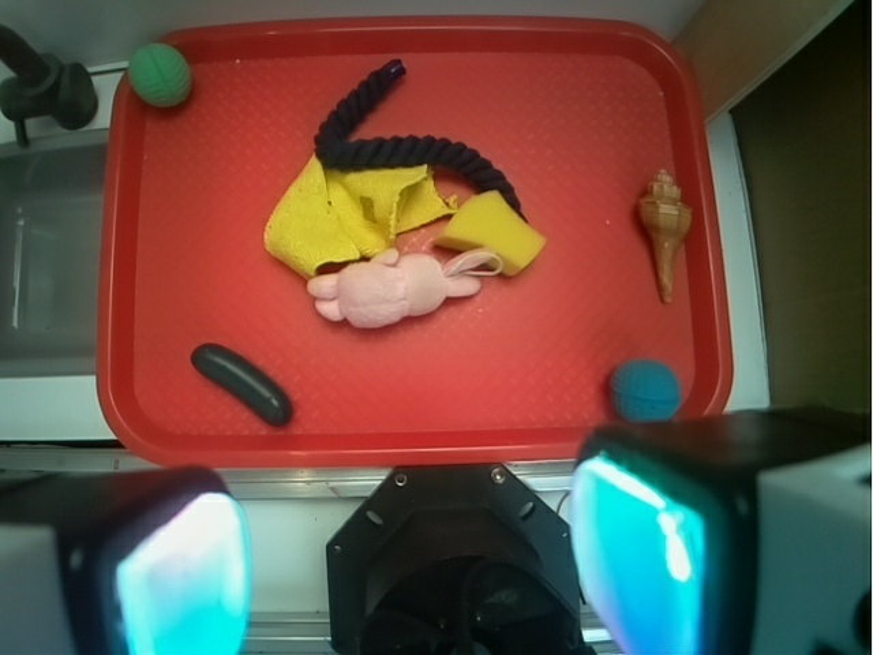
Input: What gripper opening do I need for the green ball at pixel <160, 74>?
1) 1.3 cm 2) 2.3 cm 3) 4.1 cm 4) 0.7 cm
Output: 3
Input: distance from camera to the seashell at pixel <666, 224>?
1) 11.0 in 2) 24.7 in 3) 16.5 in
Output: 1
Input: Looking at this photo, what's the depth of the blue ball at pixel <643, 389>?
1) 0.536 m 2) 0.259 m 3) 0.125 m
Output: 2
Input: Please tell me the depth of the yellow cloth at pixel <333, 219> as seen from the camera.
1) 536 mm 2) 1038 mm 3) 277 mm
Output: 3
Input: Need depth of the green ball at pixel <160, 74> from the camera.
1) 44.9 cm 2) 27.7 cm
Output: 2
